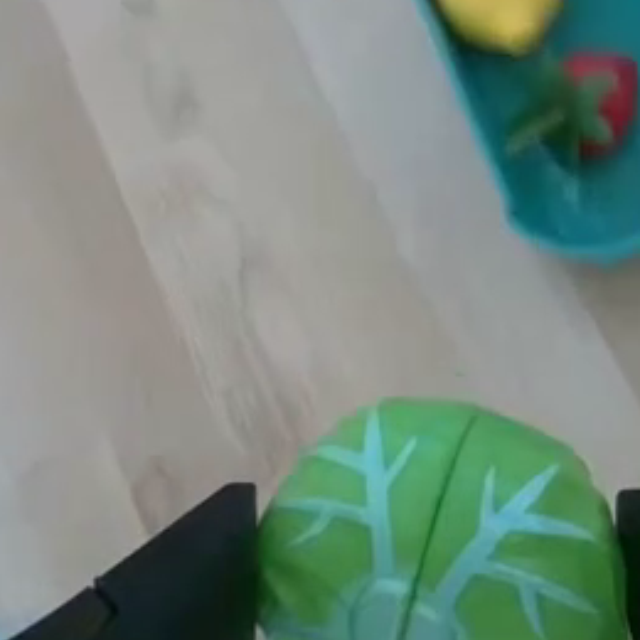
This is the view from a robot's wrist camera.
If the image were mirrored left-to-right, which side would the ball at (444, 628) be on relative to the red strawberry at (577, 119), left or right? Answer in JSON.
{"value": "right"}
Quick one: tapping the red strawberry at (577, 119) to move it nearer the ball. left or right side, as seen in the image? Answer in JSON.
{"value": "right"}
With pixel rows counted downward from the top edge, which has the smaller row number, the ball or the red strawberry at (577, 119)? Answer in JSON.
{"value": "the red strawberry"}
